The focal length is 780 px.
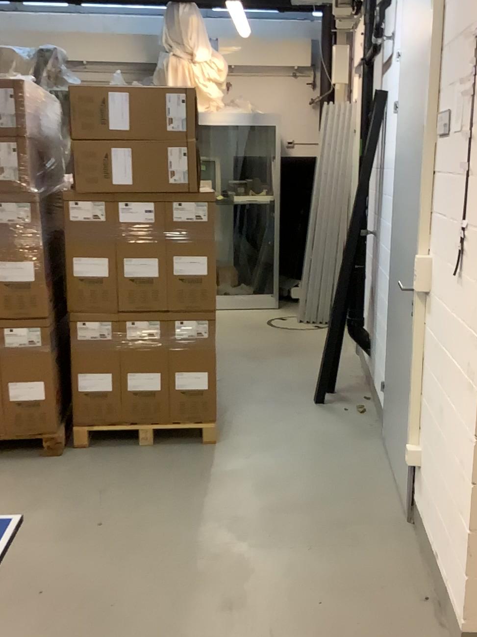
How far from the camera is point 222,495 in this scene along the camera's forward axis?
365 cm

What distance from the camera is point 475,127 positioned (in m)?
2.31

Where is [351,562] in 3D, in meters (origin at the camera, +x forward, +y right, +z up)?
(3.01, 0.44, -0.95)

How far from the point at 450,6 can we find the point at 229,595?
2.23 meters

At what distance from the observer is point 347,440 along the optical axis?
172 inches

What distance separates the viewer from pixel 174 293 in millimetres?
4156

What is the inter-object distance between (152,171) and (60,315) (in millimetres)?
872

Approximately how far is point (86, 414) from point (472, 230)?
258cm

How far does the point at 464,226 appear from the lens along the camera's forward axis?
8.13 feet

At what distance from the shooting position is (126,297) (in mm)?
4142

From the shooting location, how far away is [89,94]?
3.93 meters

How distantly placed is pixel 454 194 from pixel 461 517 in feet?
3.72

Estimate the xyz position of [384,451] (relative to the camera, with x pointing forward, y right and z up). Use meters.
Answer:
(4.12, 0.77, -0.71)

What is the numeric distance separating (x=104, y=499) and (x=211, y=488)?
0.50 meters

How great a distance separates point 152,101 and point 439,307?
1.92 m

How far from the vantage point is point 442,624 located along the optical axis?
2588 mm

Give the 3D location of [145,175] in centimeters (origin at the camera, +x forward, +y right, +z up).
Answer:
(403, -48, 73)

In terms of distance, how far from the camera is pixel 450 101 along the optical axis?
2.81 m
